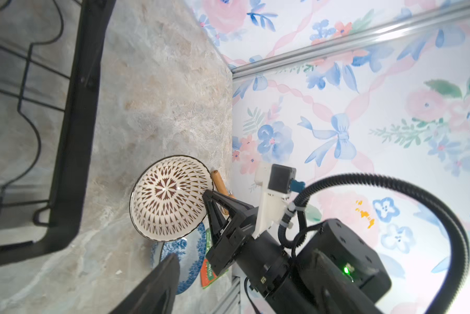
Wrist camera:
[INFO] finger-to-blue floral bowl at (x=188, y=246) gap: 30 cm
